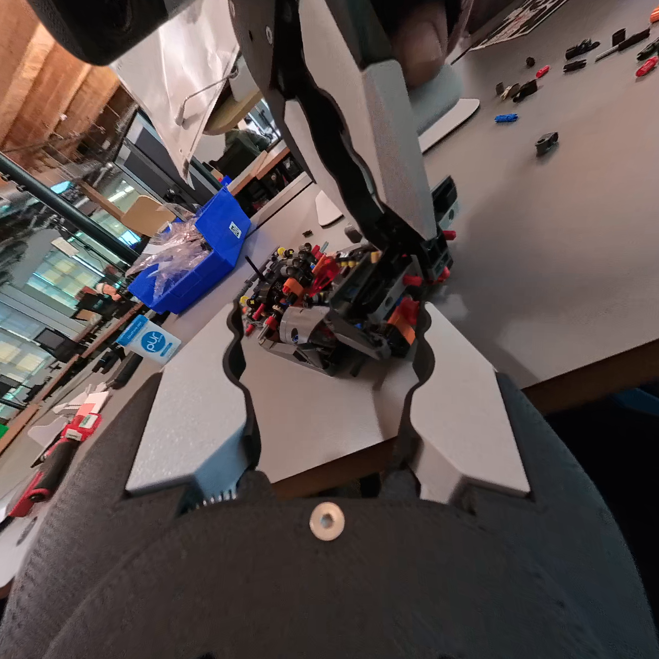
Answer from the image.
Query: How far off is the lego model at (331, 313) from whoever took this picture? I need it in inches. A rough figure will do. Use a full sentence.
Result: The lego model at (331, 313) has a depth from the camera of 5 inches.
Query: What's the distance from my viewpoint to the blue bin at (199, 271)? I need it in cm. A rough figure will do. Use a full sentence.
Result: The blue bin at (199, 271) appears at a camera distance of 53 centimeters.
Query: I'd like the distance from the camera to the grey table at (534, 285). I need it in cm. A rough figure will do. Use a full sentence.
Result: Along the camera's viewing axis, the grey table at (534, 285) is 14 centimeters out.
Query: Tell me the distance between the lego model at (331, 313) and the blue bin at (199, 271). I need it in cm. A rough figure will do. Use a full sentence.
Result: The Euclidean distance from the lego model at (331, 313) to the blue bin at (199, 271) measures 49 centimeters.
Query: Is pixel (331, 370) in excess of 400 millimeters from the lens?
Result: no
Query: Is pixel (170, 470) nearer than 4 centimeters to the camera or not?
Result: no
